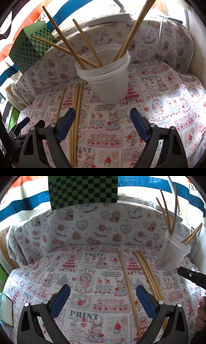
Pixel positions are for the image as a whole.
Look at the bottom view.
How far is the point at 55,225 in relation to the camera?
201mm

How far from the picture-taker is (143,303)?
7.9 cm

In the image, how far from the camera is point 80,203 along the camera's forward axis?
14.9cm

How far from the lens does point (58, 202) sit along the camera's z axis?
0.449 ft

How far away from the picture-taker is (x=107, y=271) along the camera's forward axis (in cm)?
19.1

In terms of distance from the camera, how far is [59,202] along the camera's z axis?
13.7cm

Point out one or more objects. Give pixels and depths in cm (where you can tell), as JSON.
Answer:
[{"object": "teddy-bear cloth", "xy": [90, 227], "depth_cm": 22.1}, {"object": "green-and-black checkered box", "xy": [82, 189]}, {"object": "worktop", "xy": [90, 279], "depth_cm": 17.4}]

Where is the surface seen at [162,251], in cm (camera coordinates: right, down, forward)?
(18.2, -3.3, 18.9)

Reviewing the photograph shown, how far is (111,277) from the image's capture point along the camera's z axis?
17.8 cm

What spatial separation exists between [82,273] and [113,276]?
75 millimetres

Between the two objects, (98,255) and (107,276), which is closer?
(107,276)

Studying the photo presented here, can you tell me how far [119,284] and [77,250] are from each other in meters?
0.168

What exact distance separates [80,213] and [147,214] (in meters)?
0.198

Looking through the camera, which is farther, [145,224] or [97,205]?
[145,224]

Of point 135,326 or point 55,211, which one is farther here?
point 55,211

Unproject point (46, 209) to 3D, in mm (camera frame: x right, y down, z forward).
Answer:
(-195, -180, 175)

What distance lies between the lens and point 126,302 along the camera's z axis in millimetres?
135
